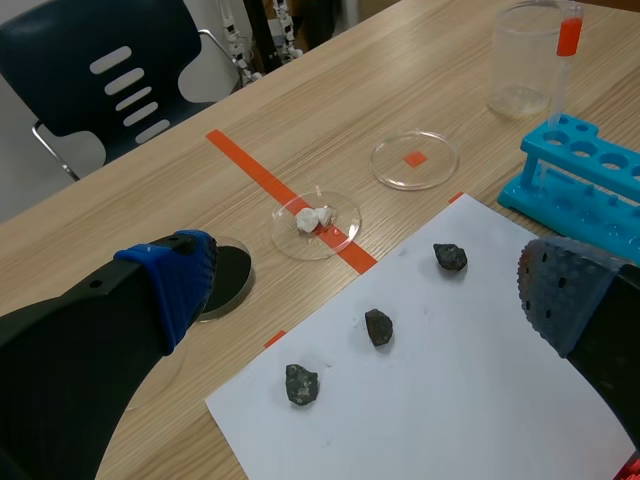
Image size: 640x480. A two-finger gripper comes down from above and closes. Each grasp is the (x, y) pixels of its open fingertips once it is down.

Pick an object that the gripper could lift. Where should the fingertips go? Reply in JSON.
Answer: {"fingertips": [[445, 286], [452, 240]]}

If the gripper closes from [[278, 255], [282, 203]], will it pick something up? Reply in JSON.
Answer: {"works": false, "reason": "misses"}

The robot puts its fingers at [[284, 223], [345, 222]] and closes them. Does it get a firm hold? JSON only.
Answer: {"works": true}

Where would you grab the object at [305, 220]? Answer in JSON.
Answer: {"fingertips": [[315, 207], [315, 241]]}

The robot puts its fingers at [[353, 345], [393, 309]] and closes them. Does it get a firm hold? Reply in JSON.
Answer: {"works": true}

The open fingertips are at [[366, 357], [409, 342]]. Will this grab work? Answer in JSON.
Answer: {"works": false, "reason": "slips"}

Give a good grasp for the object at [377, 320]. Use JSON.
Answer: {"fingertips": [[354, 335], [405, 325]]}

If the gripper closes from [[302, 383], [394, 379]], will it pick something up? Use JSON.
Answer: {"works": false, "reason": "finger_hits_object"}

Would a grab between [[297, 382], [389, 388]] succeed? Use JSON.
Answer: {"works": false, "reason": "finger_hits_object"}

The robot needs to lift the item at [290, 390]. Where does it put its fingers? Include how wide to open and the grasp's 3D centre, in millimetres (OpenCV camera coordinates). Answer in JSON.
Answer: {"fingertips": [[277, 408], [330, 369]], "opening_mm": 47, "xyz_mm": [-14, 103, 287]}

